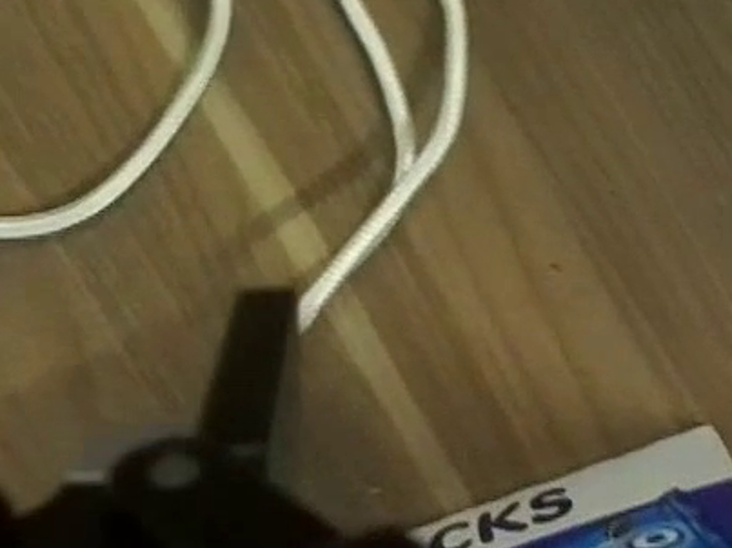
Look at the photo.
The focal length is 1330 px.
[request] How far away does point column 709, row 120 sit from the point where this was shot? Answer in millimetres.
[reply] 419 millimetres.
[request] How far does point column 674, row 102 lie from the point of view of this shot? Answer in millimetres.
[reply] 417 millimetres.
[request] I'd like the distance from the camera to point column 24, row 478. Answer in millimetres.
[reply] 473 millimetres.
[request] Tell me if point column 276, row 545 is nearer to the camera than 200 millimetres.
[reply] Yes.
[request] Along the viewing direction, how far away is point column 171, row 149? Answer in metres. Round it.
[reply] 0.43 metres.
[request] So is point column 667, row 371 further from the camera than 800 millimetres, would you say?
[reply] No.
